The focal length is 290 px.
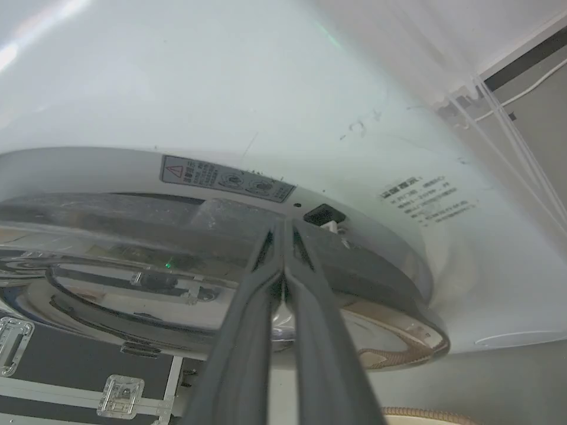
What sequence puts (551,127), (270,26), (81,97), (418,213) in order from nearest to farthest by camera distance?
1. (270,26)
2. (81,97)
3. (418,213)
4. (551,127)

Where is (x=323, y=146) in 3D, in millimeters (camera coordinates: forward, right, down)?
(118, 16, -27)

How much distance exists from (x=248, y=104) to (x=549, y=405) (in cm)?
58.3

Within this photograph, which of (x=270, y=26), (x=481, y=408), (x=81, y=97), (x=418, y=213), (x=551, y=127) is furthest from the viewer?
(x=551, y=127)

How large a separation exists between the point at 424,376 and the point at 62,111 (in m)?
0.657

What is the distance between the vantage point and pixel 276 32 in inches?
3.24

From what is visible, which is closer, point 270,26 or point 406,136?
point 270,26

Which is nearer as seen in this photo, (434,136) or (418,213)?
(434,136)

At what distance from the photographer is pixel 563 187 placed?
484 mm

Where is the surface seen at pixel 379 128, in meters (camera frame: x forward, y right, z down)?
(0.108, 0.036, -0.031)

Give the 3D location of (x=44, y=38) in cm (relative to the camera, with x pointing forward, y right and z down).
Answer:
(8.8, -7.8, -5.7)

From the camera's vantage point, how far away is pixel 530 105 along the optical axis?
1.889 ft

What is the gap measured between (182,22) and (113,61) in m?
0.030

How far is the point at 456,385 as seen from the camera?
0.499 metres

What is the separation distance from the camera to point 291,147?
0.120 meters

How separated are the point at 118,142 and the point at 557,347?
0.605 m

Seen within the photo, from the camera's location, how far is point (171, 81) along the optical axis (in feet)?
0.322

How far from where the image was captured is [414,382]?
21.81 inches

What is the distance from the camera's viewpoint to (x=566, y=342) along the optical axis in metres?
0.412

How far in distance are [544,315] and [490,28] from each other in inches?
21.22

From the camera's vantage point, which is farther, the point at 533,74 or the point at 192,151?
the point at 533,74

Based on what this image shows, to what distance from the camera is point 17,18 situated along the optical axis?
8.3cm

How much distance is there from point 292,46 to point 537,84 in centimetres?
73.9
